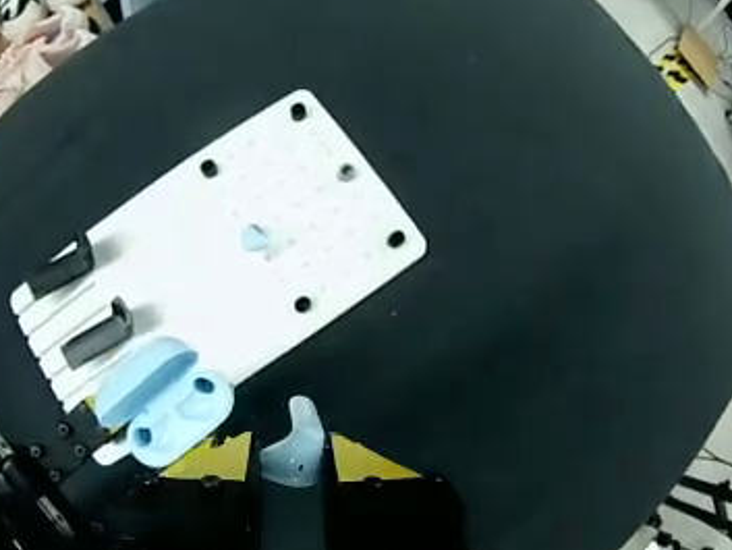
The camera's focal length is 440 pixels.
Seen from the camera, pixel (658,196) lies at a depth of 37.0 cm.
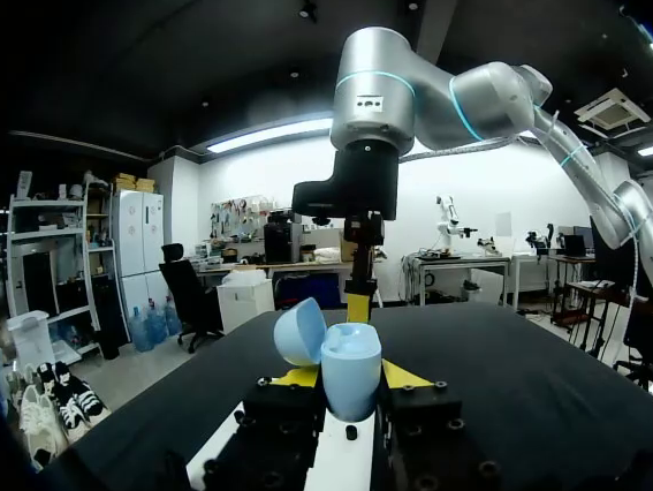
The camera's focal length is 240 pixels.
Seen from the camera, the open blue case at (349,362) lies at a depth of 8.4 cm.
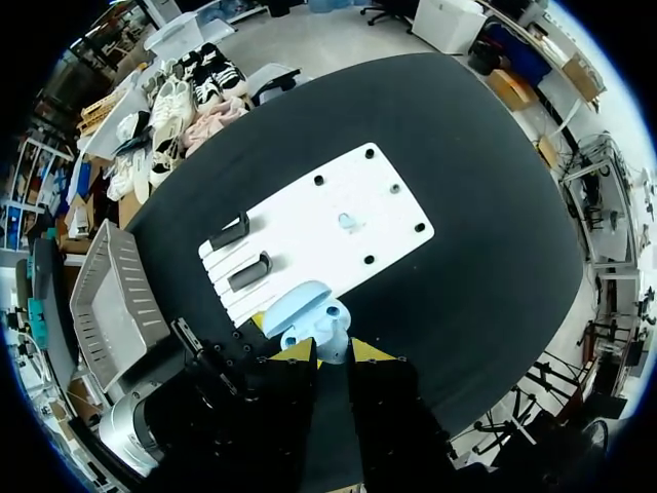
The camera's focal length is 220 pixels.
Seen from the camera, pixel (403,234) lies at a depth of 26.8 cm.
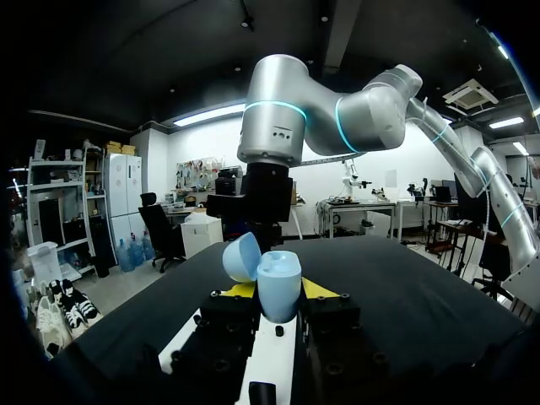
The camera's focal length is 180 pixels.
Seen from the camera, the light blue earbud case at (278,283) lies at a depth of 9.0 cm.
